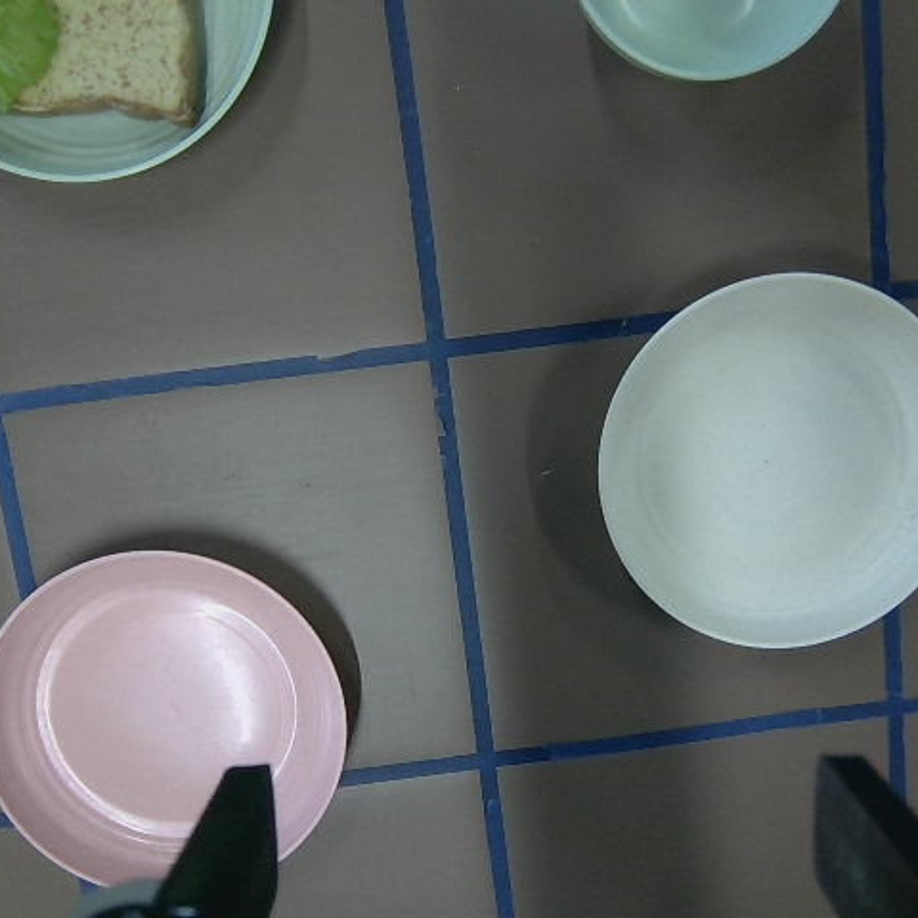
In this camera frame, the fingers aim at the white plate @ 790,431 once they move up.
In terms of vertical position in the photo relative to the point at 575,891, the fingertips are further up.
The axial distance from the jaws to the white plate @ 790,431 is 335 millimetres.
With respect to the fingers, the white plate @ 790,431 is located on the right.
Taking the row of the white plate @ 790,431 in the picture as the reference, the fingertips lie below it.
